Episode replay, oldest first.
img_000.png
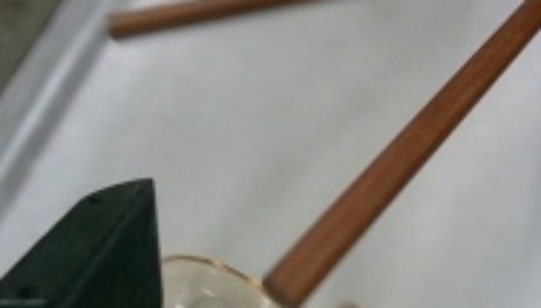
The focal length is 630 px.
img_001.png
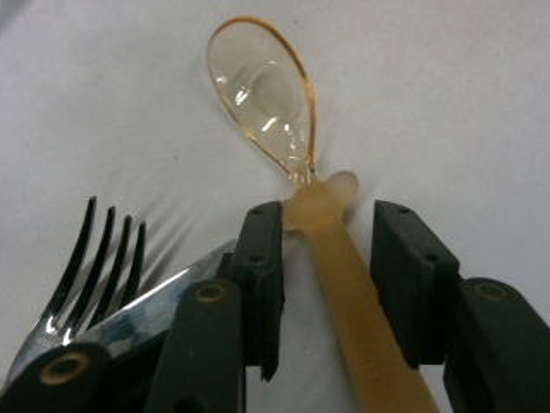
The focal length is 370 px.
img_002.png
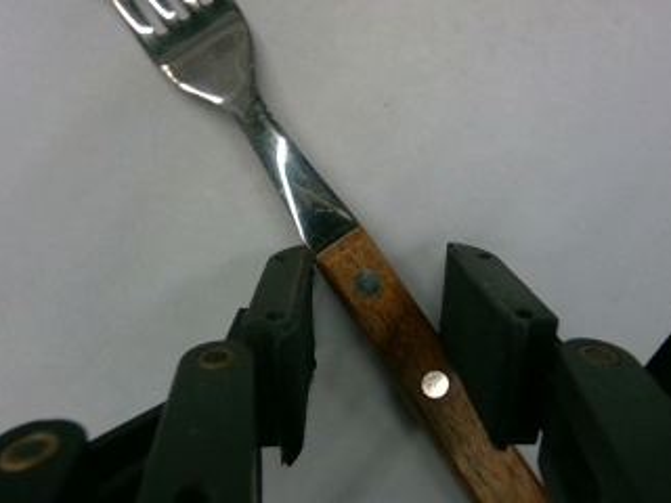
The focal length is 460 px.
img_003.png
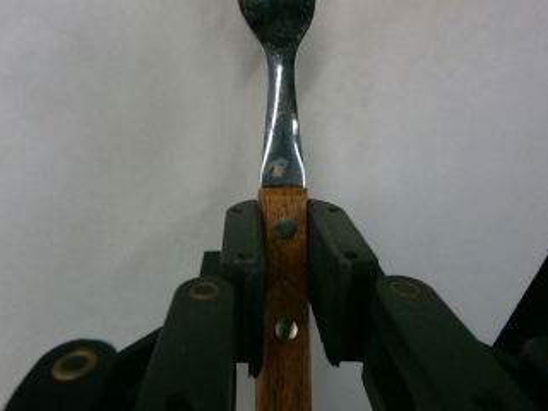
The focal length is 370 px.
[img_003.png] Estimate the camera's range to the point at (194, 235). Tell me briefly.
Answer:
Roughly 12.3cm from the viewpoint.
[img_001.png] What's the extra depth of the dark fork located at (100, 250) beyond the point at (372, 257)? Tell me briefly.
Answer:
Around 2.0cm deeper.
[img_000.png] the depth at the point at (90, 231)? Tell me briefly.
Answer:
The camera is 8.1cm from the point at (90, 231).
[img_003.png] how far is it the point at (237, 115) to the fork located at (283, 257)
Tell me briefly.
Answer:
Approximately 6.2cm.
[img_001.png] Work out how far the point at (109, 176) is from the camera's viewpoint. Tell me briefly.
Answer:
The camera is 11.7cm from the point at (109, 176).
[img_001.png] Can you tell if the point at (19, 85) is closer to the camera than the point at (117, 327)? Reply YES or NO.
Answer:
NO.
